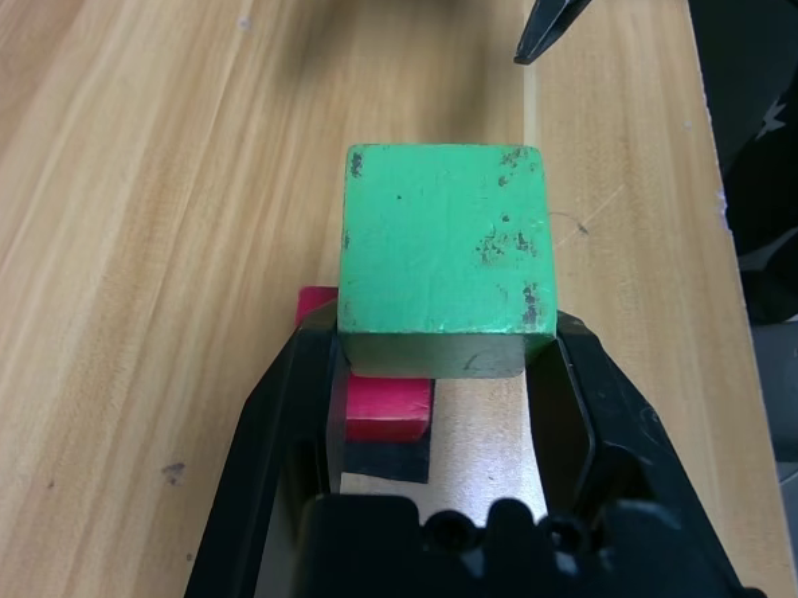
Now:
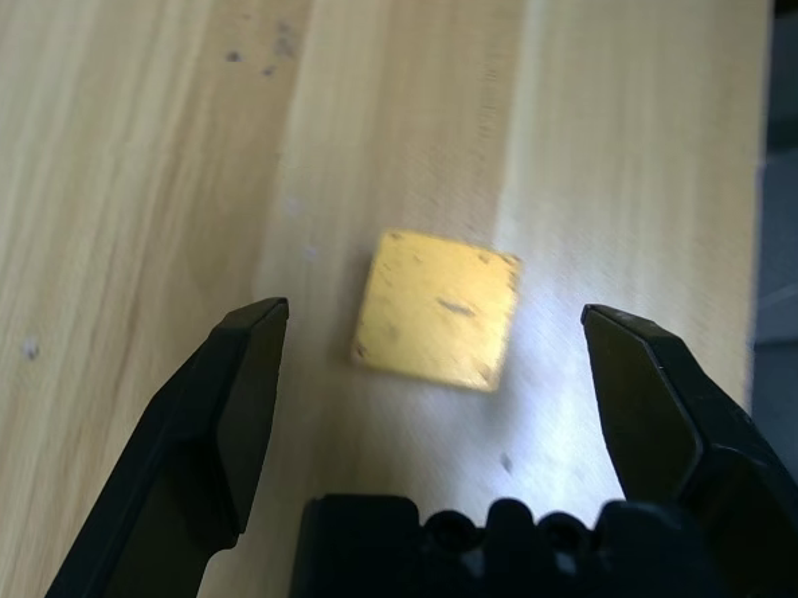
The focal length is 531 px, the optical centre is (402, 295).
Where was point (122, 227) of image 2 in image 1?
out of view
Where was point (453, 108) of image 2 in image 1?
out of view
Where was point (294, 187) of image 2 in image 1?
out of view
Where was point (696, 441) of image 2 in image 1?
on the gripper
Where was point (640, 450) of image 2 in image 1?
on the gripper
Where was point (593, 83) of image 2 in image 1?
out of view
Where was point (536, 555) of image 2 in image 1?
on the gripper
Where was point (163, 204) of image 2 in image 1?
out of view
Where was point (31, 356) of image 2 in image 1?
out of view
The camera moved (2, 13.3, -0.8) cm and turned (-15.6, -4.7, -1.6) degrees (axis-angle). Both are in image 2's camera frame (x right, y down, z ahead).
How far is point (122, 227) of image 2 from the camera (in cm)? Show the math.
Same point in image 1: out of view, so can't triangulate
Depth ≈ 17.7 cm
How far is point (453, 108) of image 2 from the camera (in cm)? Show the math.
Same point in image 1: out of view, so can't triangulate
Depth ≈ 18.2 cm
